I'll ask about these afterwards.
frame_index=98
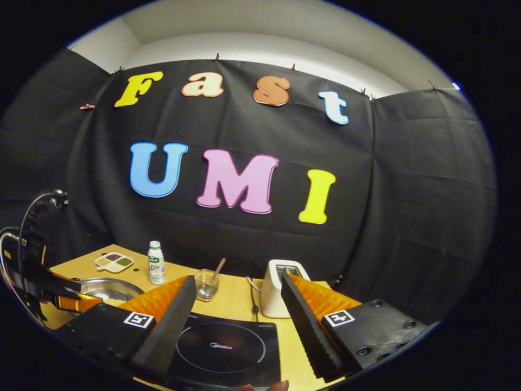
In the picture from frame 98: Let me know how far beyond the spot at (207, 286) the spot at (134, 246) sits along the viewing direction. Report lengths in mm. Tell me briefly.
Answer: 284 mm, approximately.
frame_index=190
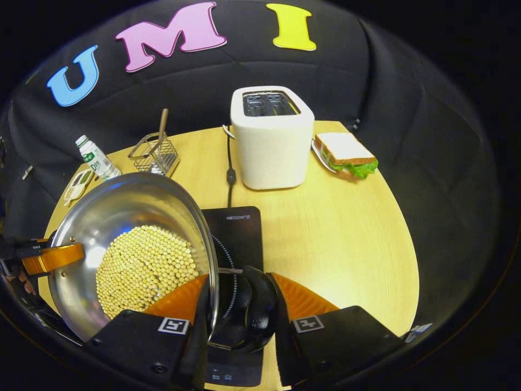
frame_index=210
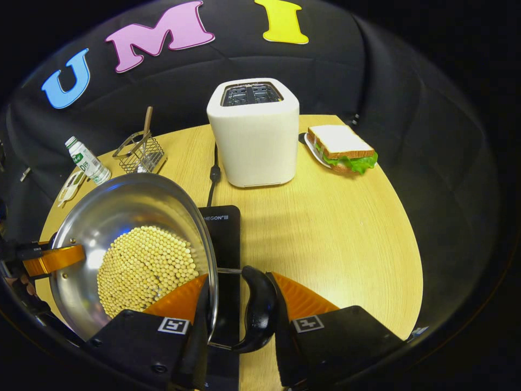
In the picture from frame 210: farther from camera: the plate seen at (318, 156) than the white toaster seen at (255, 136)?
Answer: Yes.
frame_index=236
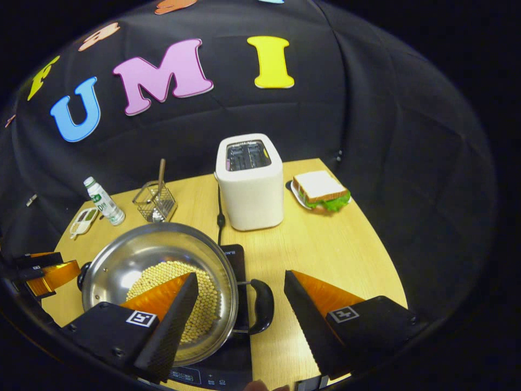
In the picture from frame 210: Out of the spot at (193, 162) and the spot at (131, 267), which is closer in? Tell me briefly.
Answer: Should be the spot at (131, 267).
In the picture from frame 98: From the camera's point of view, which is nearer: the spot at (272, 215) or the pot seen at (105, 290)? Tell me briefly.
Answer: The pot seen at (105, 290), I think.
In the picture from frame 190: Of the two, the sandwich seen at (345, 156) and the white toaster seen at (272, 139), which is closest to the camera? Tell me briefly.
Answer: It looks like the white toaster is nearer.
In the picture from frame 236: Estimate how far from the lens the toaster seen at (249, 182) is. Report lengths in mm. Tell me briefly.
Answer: Depth: 296 mm.
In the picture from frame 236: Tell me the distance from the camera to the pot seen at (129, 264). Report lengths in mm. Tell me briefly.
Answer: About 235 mm.
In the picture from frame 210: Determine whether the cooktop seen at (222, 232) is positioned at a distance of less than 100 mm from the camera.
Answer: No.
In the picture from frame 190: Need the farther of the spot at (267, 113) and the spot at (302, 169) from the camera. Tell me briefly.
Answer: My answer is the spot at (302, 169).
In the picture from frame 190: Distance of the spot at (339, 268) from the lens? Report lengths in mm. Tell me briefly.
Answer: The camera is 231 mm from the spot at (339, 268).
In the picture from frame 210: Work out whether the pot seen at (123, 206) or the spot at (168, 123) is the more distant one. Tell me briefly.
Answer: My answer is the spot at (168, 123).
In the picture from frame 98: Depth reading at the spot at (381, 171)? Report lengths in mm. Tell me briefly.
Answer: I'd say 931 mm.
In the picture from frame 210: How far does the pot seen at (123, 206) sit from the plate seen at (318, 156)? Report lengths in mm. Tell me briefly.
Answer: 349 mm
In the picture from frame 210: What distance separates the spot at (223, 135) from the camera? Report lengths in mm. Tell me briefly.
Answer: Looks like 211 mm.
